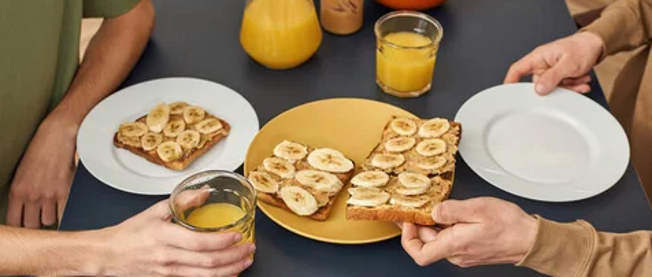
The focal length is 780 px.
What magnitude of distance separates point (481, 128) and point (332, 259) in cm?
40

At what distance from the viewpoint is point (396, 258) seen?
1.16 meters

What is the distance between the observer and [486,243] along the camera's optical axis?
109 centimetres

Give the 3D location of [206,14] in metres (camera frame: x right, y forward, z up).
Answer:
(-0.26, 1.68, 0.27)

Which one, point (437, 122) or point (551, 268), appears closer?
point (551, 268)

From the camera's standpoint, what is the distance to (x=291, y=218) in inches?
47.0

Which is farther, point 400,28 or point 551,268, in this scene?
point 400,28

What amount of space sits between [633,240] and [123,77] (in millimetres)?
963

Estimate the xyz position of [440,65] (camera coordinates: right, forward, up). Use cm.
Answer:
(23, 155, 15)

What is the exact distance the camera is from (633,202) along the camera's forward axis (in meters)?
1.25

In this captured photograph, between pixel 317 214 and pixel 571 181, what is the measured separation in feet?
1.40

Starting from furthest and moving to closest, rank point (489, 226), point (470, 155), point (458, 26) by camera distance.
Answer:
point (458, 26) → point (470, 155) → point (489, 226)

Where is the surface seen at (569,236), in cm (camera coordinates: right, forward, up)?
(35, 110, -14)

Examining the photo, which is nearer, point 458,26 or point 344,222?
point 344,222

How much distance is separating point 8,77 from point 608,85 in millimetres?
2273

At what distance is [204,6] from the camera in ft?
5.59

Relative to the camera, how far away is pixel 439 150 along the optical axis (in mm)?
1270

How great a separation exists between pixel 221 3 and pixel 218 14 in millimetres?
44

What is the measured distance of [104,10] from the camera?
156cm

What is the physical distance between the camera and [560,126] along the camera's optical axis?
1.40 m

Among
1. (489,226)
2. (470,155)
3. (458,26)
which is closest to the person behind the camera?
(489,226)

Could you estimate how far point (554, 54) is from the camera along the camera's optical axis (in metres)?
1.50

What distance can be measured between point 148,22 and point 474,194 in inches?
29.7
